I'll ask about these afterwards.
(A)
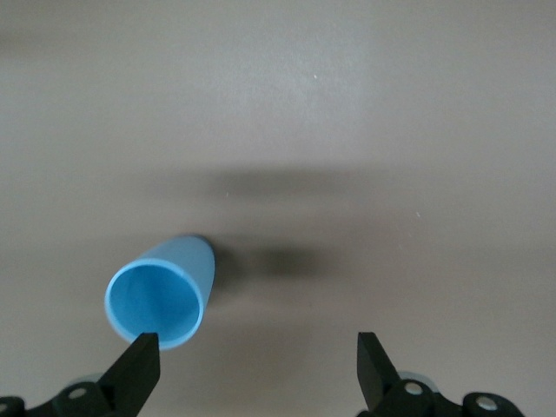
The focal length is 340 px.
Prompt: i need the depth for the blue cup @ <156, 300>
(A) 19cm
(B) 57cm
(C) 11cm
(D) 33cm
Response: D

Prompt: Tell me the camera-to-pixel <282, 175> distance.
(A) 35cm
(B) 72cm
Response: A

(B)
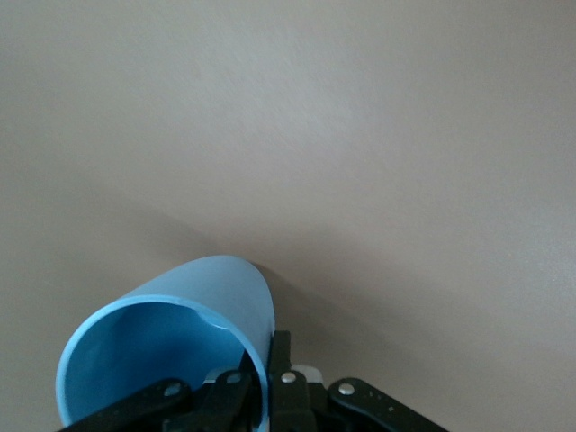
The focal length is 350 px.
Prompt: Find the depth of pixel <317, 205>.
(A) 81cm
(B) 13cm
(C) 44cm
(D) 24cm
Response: D

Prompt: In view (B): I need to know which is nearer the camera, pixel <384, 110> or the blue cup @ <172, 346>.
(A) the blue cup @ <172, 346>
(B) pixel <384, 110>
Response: A

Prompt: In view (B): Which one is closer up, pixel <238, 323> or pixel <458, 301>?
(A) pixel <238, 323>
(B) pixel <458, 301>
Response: A

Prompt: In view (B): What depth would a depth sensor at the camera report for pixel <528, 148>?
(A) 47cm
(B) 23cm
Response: B

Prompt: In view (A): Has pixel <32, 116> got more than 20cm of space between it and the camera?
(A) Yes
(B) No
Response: A

